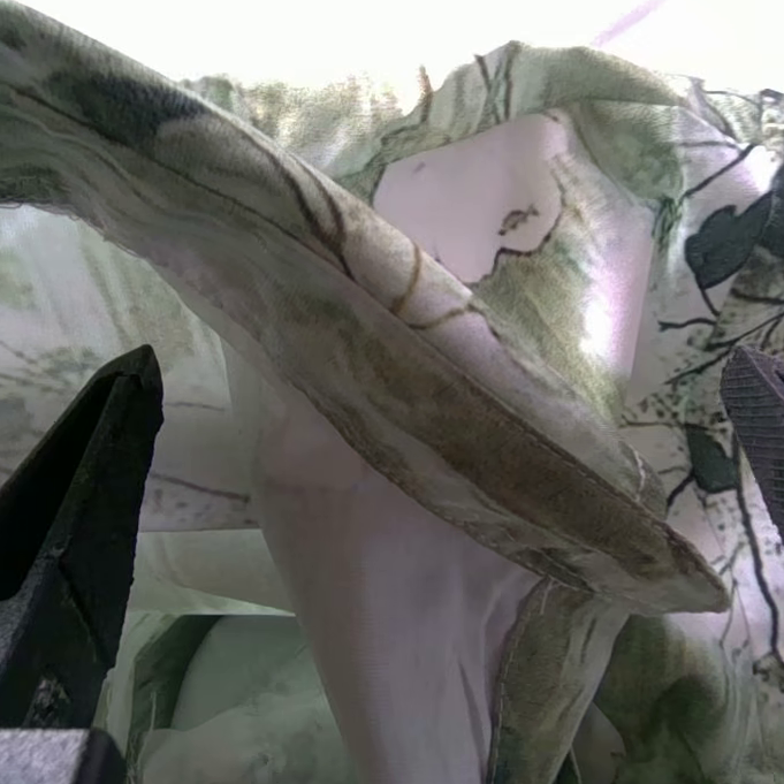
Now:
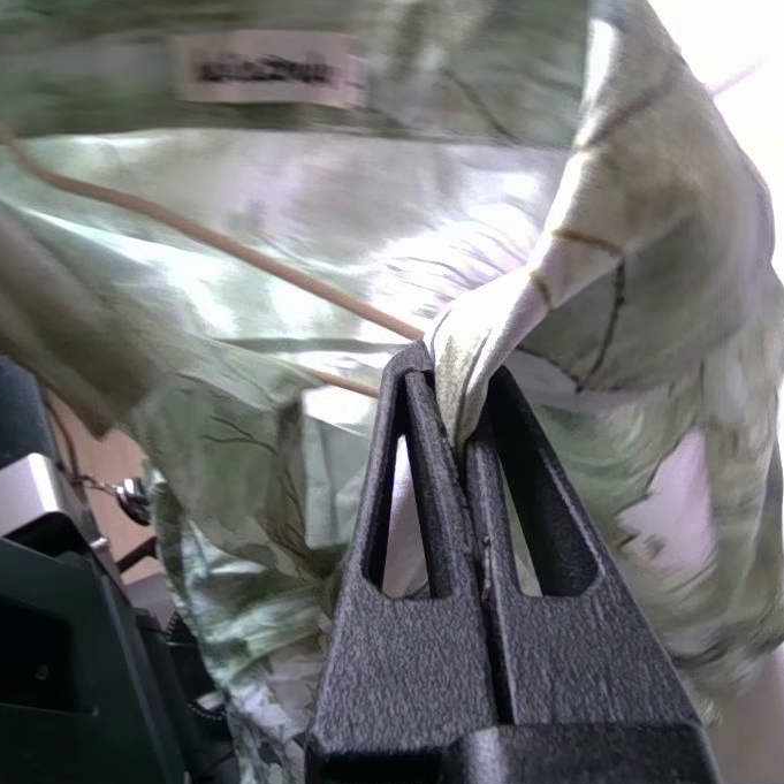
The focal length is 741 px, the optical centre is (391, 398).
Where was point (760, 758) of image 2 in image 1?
out of view
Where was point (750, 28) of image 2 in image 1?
out of view
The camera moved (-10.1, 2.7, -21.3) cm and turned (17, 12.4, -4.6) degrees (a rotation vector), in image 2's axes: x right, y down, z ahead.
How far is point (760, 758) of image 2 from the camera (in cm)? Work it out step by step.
In image 1: out of view, so can't triangulate
Depth ~ 33.8 cm
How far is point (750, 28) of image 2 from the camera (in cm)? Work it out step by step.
In image 1: out of view, so can't triangulate
Depth ~ 48.0 cm
